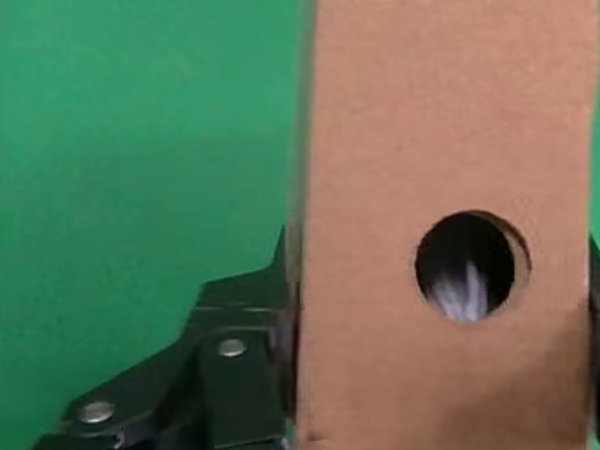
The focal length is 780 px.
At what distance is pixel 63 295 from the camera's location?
0.379m

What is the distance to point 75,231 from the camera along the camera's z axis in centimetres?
38.2

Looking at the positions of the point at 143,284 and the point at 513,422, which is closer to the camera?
the point at 513,422

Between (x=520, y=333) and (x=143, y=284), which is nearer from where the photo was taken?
(x=520, y=333)

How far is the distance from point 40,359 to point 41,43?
0.503 ft

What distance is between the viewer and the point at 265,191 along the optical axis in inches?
14.60

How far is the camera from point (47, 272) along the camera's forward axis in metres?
0.382

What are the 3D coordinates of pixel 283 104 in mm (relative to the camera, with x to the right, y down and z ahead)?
(-7, -57, 375)

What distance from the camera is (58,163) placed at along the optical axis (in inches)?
15.30

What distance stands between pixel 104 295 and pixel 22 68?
0.394 feet

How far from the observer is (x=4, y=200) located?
390 mm

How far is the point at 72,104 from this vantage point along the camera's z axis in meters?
0.392

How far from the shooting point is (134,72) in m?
0.388

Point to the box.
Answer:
(449,100)

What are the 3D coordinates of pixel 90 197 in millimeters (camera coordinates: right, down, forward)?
(-98, -13, 384)

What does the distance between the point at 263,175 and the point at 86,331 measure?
109 millimetres

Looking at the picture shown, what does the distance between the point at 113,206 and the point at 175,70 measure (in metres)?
0.072
